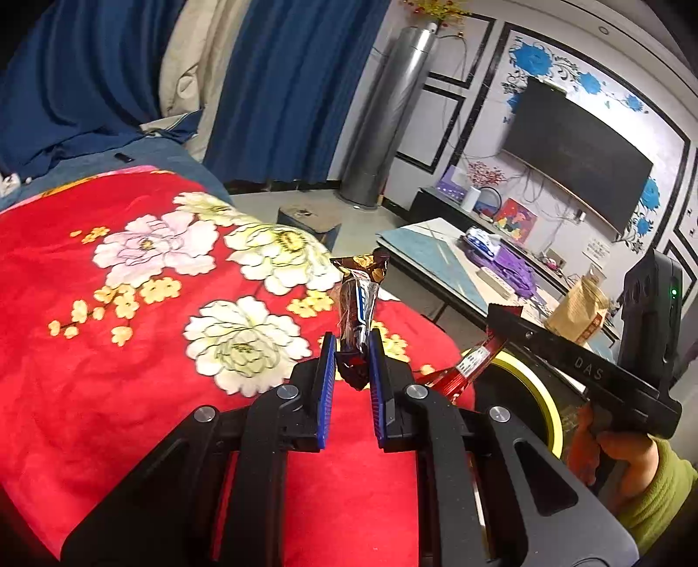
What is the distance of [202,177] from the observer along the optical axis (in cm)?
78.7

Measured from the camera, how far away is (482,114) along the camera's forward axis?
1778 millimetres

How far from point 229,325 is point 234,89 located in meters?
1.670

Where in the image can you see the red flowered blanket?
(108,349)

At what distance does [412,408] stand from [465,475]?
0.029 meters

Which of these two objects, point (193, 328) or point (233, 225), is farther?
point (233, 225)

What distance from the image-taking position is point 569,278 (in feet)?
5.399

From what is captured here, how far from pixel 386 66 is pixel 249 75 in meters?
1.269

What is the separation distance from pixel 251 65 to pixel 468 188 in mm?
1870

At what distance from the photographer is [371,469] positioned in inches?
6.18

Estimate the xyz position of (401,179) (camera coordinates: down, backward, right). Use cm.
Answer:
(-95.2, -244.3, 50.4)

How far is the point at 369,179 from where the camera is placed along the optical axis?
229.1 centimetres

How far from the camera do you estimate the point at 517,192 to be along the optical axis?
1.802 meters

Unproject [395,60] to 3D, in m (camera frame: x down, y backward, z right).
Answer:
(-1.849, -1.709, 0.396)

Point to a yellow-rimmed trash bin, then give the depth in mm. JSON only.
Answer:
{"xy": [530, 384], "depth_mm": 411}

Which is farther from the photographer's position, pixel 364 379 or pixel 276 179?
pixel 276 179

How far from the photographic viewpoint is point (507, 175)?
1.810 meters

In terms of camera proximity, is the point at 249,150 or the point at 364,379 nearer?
the point at 364,379

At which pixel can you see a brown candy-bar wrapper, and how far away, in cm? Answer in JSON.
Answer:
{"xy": [358, 301], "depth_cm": 12.2}

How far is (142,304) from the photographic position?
0.202m
